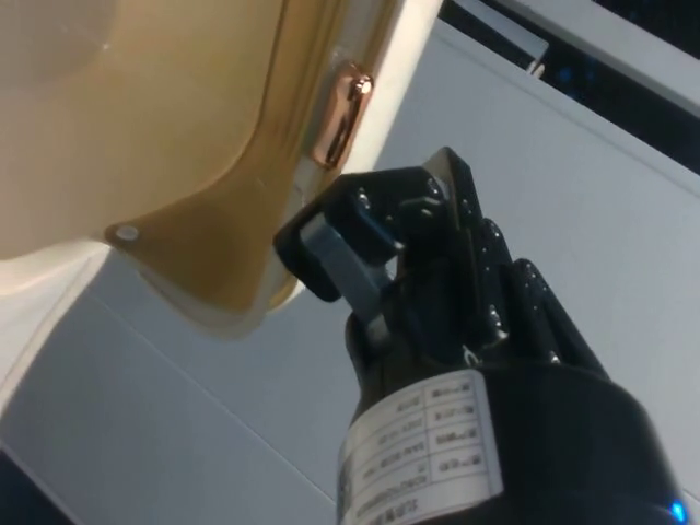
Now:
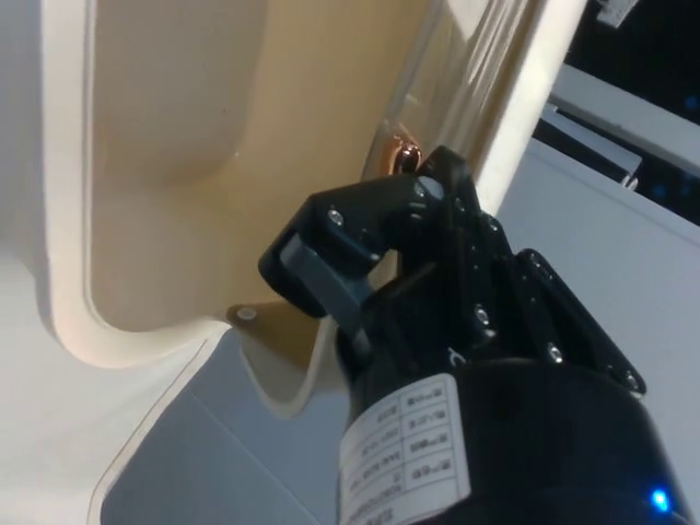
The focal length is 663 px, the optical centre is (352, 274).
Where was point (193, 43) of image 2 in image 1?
out of view
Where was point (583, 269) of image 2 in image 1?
[488, 160]
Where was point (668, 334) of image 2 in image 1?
[566, 221]
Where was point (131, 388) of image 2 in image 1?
[15, 306]
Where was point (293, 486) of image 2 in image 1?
[208, 382]
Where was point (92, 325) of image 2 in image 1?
out of view
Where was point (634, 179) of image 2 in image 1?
[541, 66]
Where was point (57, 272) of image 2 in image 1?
out of view
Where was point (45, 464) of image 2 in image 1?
out of view
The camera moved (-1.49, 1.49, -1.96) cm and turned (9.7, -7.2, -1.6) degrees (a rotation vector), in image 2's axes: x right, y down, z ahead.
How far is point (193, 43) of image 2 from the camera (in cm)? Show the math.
Same point in image 1: out of view, so can't triangulate
Estimated depth ≈ 46.6 cm
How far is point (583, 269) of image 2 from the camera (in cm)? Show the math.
Same point in image 1: (488, 160)
Lens distortion: small
Corrected for the turn = (488, 160) rotated by (-9.7, 7.2, 1.6) degrees = (577, 277)
Shift in y = 277 - 269 = 8 px, too small to triangulate
Estimated depth ≈ 126.1 cm
